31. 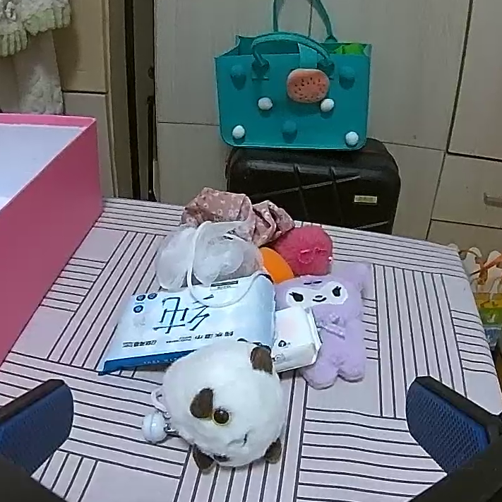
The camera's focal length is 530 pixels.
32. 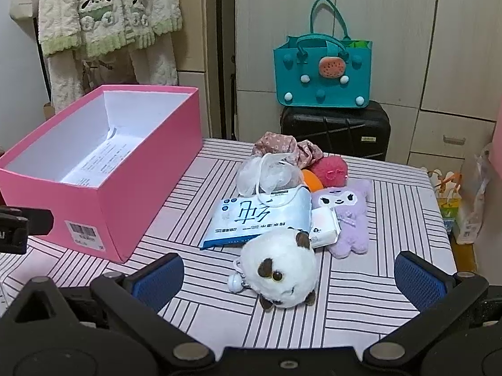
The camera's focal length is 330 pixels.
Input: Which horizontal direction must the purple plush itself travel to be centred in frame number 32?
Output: left
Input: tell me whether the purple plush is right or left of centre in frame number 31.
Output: right
